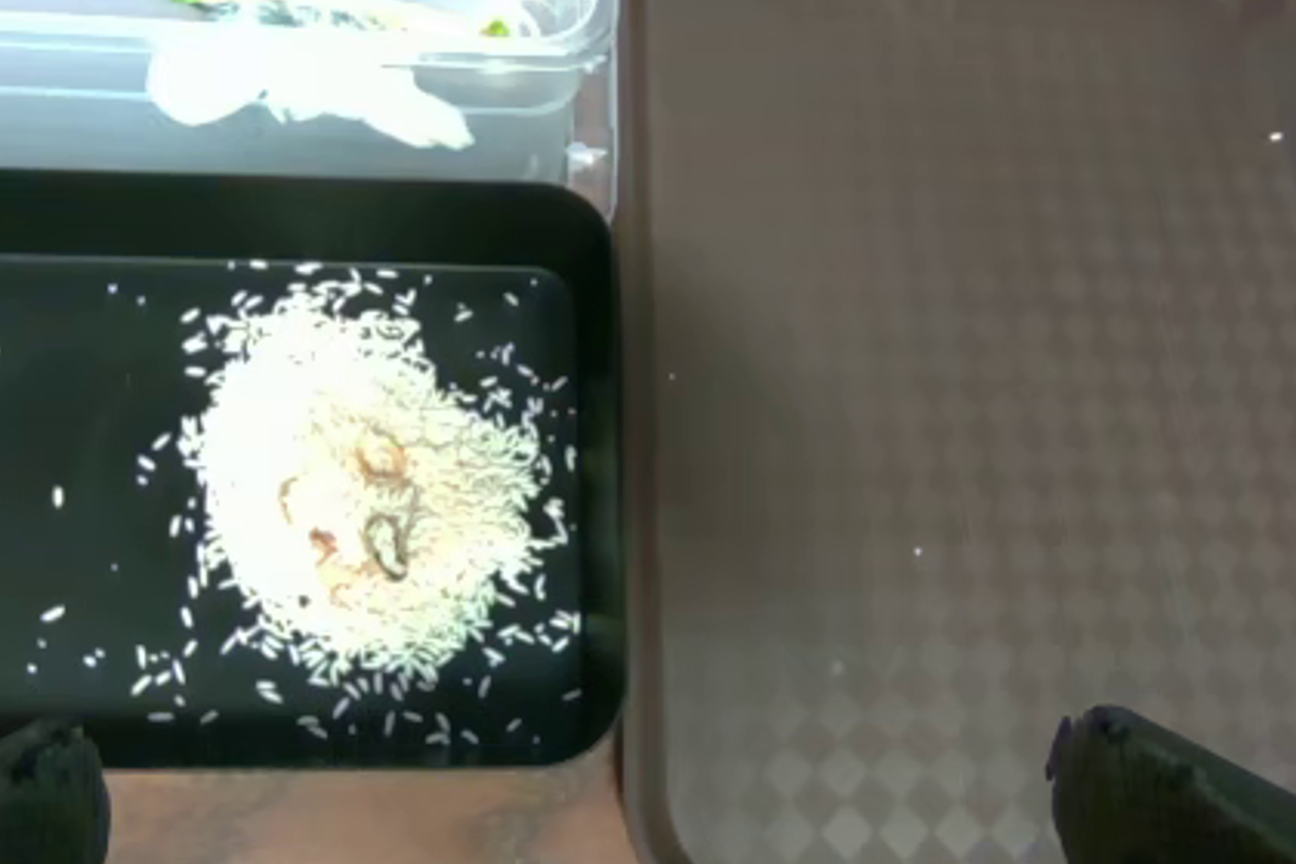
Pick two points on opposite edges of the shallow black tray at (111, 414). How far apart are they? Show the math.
Physical size: about 18.7 cm
Edge pixels: (111, 177), (111, 763)
Apparent size = 763 - 177 = 586 px
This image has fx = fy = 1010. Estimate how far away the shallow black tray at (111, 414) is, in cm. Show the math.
Distance = focal length * physical size / apparent size = 1010 * 18.7 / 586 = 32.2 cm
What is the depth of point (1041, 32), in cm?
43.2
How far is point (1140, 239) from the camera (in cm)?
39.6
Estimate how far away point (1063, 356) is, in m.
0.37
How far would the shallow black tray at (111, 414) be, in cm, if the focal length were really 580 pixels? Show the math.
Distance = focal length * physical size / apparent size = 580 * 18.7 / 586 = 18.5 cm
